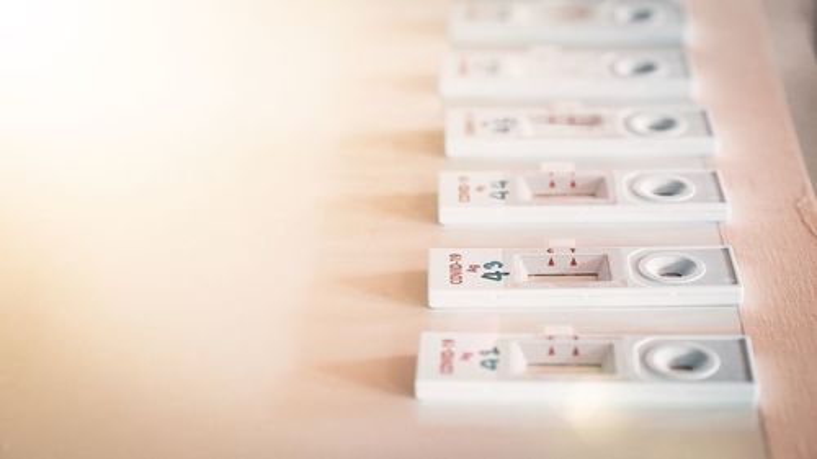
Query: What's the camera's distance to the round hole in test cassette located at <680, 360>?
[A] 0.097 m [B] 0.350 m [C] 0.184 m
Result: [B] 0.350 m
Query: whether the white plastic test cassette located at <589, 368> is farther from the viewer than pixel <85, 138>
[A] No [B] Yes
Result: [A] No
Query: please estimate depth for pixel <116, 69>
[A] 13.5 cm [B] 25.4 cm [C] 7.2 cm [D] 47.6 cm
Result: [D] 47.6 cm
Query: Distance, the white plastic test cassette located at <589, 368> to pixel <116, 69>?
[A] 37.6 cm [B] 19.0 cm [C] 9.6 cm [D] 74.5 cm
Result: [B] 19.0 cm
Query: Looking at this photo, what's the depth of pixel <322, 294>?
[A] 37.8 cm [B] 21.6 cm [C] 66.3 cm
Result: [A] 37.8 cm
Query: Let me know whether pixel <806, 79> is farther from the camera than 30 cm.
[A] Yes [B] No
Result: [A] Yes
